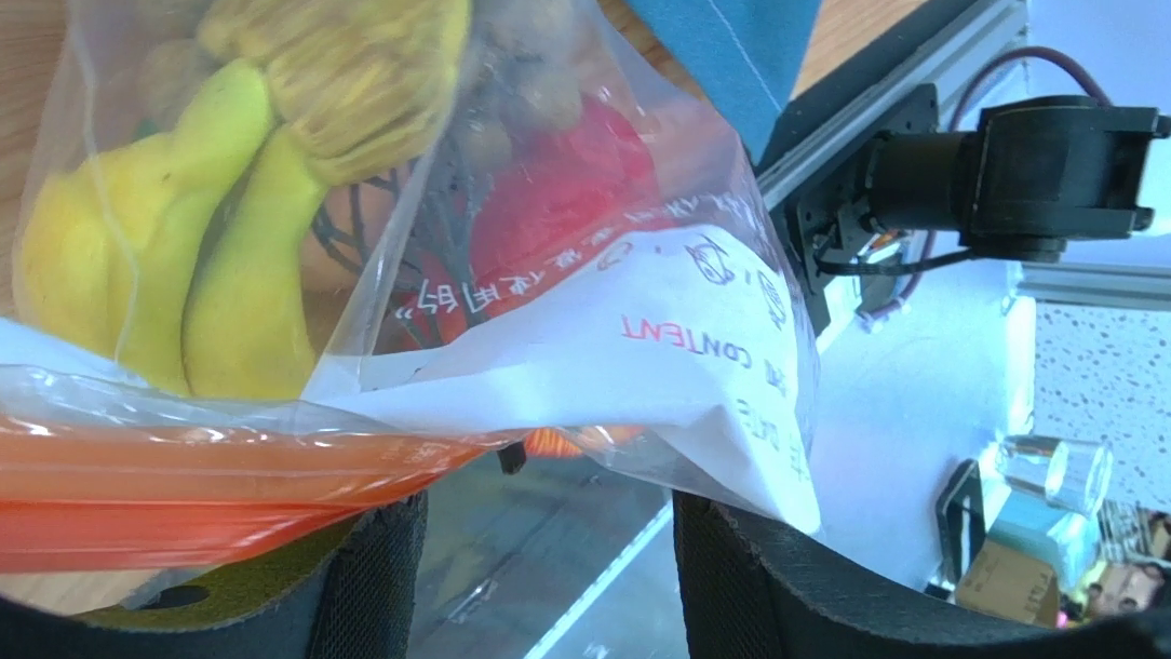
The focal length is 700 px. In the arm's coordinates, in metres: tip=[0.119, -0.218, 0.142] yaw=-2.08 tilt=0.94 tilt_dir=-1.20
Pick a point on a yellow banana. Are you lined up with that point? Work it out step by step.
Yellow banana: at (123, 210)
Going straight down, the gripper lands at: (304, 367)
Gap right in the picture ≈ -0.061 m
Gap up in the picture ≈ 0.053 m
Picture right, in the arm's axes = (cos(yaw), sin(yaw)) = (cos(-2.08), sin(-2.08)) = (-0.487, -0.873)
Picture up, in the arm's axes = (-sin(yaw), cos(yaw)) = (0.873, -0.487)
Move = gap right × picture right + gap up × picture up = -0.061 × (-0.487, -0.873) + 0.053 × (0.873, -0.487) = (0.076, 0.027) m
New position = tip + move = (0.119, -0.218) + (0.076, 0.027) = (0.195, -0.191) m
Distance to move = √(0.076² + 0.027²) = 0.081 m
Lined up (within 0.02 m)? 0.081 ≥ 0.02, so no
